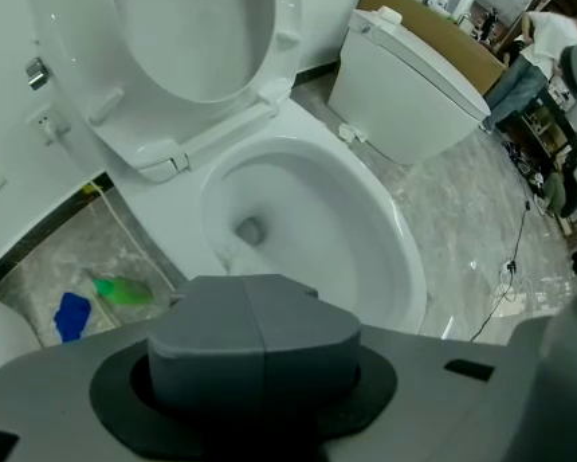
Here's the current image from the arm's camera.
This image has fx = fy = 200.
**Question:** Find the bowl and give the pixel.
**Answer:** (x=277, y=219)

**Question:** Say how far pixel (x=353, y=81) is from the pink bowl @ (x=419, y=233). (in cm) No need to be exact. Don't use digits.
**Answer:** Not in this picture

